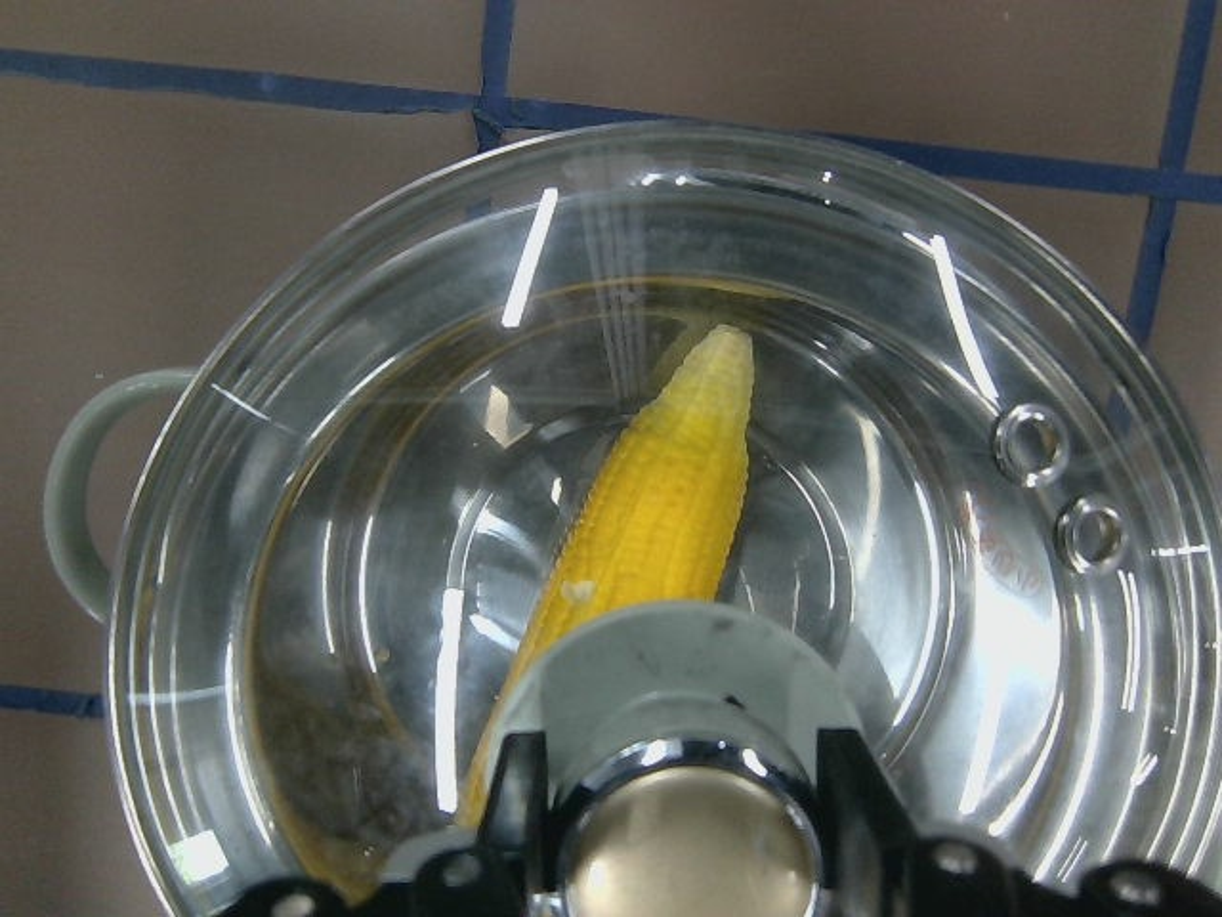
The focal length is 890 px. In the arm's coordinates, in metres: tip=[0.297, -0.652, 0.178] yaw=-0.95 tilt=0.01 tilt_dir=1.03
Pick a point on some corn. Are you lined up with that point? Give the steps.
Corn: at (652, 535)
Spot straight below the gripper: (680, 778)
Error right in the image ≈ -0.002 m
Error up in the image ≈ 0.028 m
Image right, in the arm's axes = (cos(yaw), sin(yaw)) = (cos(-0.95), sin(-0.95)) = (0.582, -0.813)
Image up, in the arm's axes = (-sin(yaw), cos(yaw)) = (0.813, 0.582)
Move = error right · image right + error up · image up = -0.002 · (0.582, -0.813) + 0.028 · (0.813, 0.582) = (0.022, 0.018) m
Goal = tip + move = (0.297, -0.652) + (0.022, 0.018) = (0.319, -0.634) m
Distance to move = √(0.022² + 0.018²) = 0.028 m
Lined up (within 0.02 m)? 0.028 ≥ 0.02, so no
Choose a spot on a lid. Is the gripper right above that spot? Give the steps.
Lid: at (923, 549)
Spot straight below the gripper: (680, 778)
Error right in the image ≈ 0.084 m
Error up in the image ≈ 0.016 m
Image right, in the arm's axes = (cos(yaw), sin(yaw)) = (cos(-0.95), sin(-0.95)) = (0.582, -0.813)
Image up, in the arm's axes = (-sin(yaw), cos(yaw)) = (0.813, 0.582)
Move = error right · image right + error up · image up = 0.084 · (0.582, -0.813) + 0.016 · (0.813, 0.582) = (0.062, -0.059) m
Goal = tip + move = (0.297, -0.652) + (0.062, -0.059) = (0.359, -0.711) m
Distance to move = √(0.062² + (-0.059)²) = 0.086 m
Lined up (within 0.02 m)? 0.086 ≥ 0.02, so no
